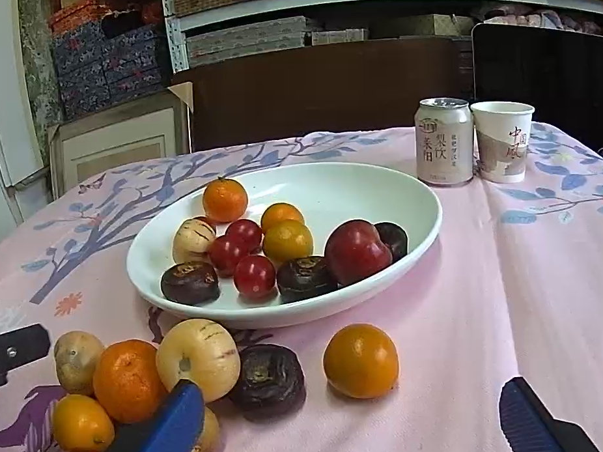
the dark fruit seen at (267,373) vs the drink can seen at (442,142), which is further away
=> The drink can.
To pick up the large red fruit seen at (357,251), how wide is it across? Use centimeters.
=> About 3.6 centimeters.
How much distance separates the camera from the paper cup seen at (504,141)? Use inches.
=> About 15.5 inches.
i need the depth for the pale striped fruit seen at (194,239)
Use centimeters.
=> About 28.9 centimeters.
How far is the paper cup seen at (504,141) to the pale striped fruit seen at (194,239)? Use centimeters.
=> About 32.5 centimeters.
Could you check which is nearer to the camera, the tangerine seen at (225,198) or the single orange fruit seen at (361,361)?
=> The single orange fruit.
